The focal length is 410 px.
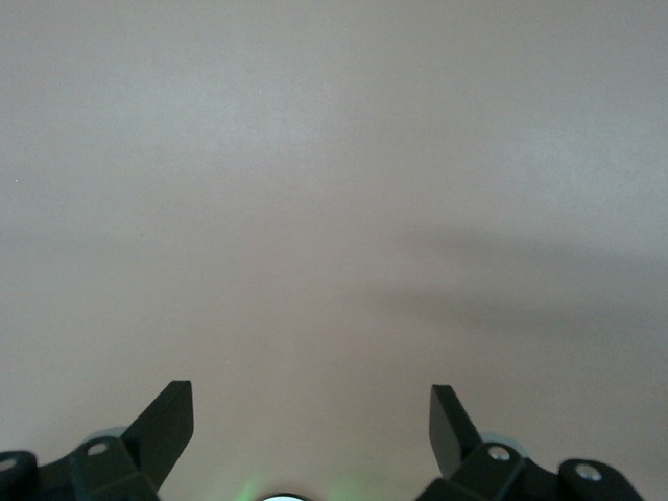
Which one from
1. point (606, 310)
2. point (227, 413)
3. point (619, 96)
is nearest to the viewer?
point (619, 96)

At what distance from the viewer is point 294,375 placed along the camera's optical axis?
2.019 ft

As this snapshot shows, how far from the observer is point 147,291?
601mm

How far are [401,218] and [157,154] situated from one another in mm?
353

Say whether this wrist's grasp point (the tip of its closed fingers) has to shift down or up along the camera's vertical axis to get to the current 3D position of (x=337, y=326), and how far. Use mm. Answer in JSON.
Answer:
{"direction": "down", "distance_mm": 43}

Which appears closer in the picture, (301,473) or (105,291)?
(105,291)

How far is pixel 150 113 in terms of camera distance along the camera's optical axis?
55.4cm

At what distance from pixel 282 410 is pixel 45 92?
57.0 centimetres

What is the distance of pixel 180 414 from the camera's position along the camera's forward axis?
0.14m

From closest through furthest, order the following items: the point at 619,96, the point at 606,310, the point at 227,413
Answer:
the point at 619,96
the point at 606,310
the point at 227,413

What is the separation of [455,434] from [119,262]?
59.7cm

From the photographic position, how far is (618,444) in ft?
1.99

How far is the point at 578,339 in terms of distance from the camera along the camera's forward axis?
1.918 feet

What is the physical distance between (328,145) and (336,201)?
0.254 feet

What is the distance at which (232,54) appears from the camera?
1.757 feet

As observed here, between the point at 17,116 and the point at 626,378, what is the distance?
95.2cm

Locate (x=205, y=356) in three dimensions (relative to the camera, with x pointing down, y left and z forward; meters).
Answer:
(0.155, 0.202, 0.616)

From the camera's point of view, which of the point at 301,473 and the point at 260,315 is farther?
the point at 301,473

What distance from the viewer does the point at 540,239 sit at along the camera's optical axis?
56.3cm

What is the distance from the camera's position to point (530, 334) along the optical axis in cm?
58.6

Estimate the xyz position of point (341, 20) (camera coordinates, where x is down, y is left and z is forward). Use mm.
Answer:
(-305, -6, 522)

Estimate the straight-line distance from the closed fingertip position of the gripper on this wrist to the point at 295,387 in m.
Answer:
0.48

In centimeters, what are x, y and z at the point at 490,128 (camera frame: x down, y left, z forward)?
(-16.9, -20.5, 54.0)

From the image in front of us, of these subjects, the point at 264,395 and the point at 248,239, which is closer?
the point at 248,239

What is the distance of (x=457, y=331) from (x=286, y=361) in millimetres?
258

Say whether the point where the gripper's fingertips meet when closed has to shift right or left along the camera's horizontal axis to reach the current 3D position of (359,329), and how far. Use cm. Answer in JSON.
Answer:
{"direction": "right", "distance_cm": 4.3}

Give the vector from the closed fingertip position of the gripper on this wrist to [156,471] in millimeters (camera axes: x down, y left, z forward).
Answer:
(5, 46, -40)
